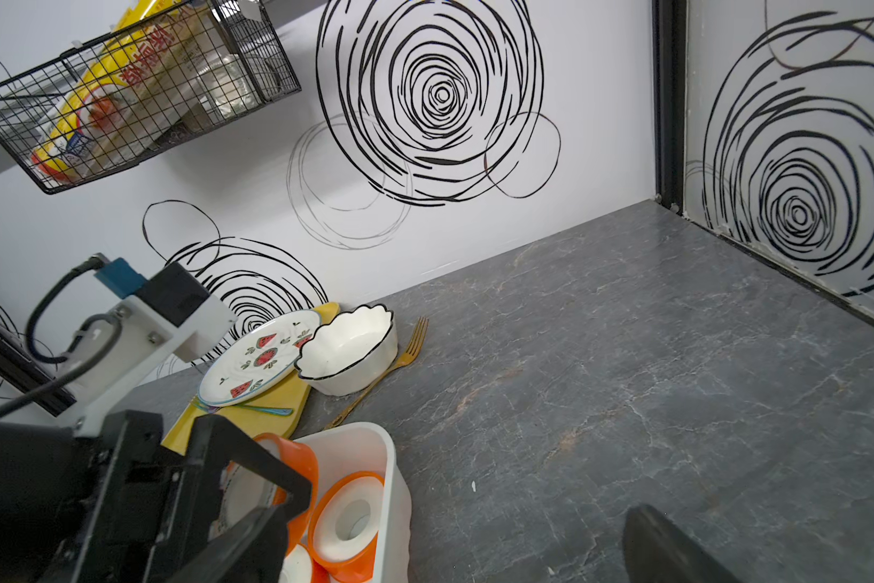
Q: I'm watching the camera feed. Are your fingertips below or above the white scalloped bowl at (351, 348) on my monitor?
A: below
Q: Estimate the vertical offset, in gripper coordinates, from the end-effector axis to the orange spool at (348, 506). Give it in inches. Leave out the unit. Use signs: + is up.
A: -6.7
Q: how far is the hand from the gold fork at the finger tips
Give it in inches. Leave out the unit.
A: 15.3
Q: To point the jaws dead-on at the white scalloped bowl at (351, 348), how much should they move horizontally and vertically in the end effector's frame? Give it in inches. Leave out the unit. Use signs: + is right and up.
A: [-5.9, -7.0]
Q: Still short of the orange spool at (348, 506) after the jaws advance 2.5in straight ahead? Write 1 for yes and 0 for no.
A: 1
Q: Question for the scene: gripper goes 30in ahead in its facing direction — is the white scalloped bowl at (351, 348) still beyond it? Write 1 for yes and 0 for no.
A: 0
